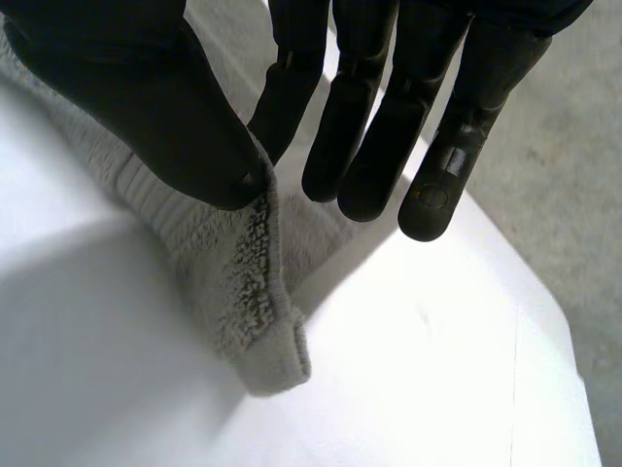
Based on this photo, what's the distance between point <610, 240> and point <33, 156>?
(A) 68 cm (B) 33 cm
Answer:
(A)
how far away is point <570, 425> from point <120, 260>
(A) 79 cm (B) 148 cm (C) 42 cm (D) 276 cm
Answer:
(C)
What is the distance between the camera and point <610, 240>?
(A) 101 cm (B) 184 cm (C) 30 cm (D) 55 cm
Answer:
(D)
From where this photo was taken, how far away is point <387, 446>?
(A) 66 cm (B) 120 cm (C) 37 cm (D) 20 cm
Answer:
(D)
Can you estimate how far point <601, 155> is from point <387, 446>?
(A) 113 cm (B) 237 cm (C) 25 cm (D) 53 cm
Answer:
(D)
Quick one: point <33, 156> or point <570, 425>, which is farther out from the camera?
(A) point <33, 156> (B) point <570, 425>
Answer:
(B)
